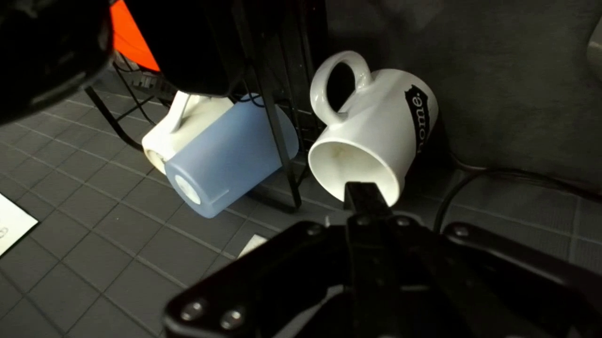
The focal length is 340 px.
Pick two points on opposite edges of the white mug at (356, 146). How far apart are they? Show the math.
True size ≈ 12.9 cm
Endpoints: (336, 198), (386, 69)
Size in the image = √((386 − 336)² + (198 − 69)²) = 138 px
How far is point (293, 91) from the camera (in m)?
0.342
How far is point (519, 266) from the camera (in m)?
0.102
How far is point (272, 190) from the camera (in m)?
0.411
